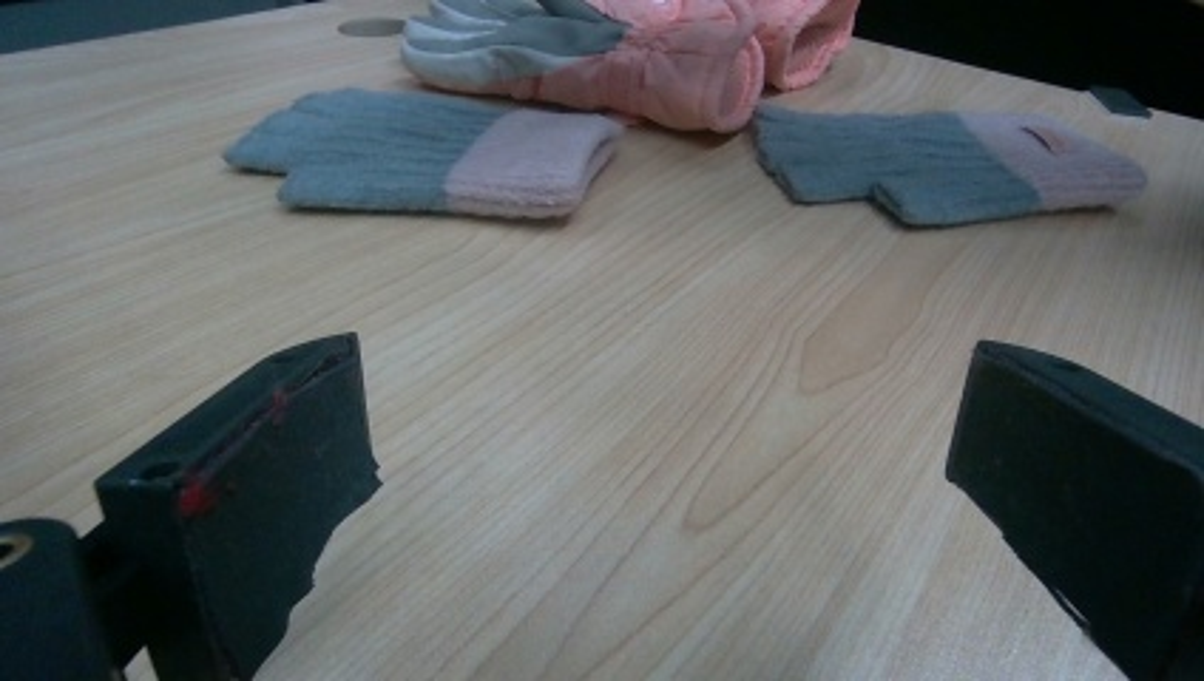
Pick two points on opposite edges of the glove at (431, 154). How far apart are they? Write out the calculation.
Physical size ≈ 15.8 cm
Edges: (234, 145), (603, 162)
Size in the image = √((603 − 234)² + (162 − 145)²) = 369 px
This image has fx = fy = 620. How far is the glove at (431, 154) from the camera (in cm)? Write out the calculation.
Depth = focal length × physical size ÷ size in the image = 620 × 15.8 ÷ 369 = 26.5 cm
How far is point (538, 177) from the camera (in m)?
0.24
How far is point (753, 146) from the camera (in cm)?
30.3
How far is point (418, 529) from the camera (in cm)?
13.8
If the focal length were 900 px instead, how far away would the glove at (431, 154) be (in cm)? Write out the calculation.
Depth = focal length × physical size ÷ size in the image = 900 × 15.8 ÷ 369 = 38.5 cm
